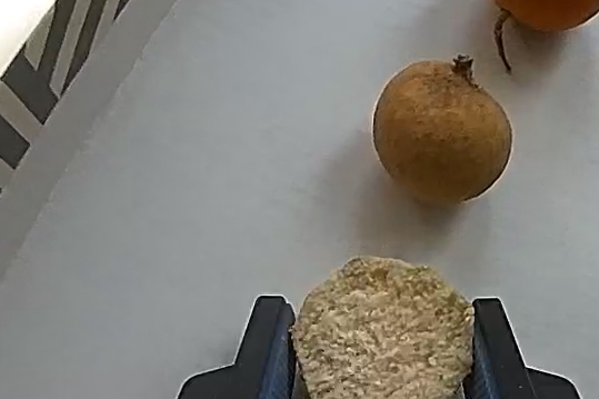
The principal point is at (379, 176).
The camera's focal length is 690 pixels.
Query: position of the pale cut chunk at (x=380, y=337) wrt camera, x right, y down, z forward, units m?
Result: (0.001, 0.030, 0.111)
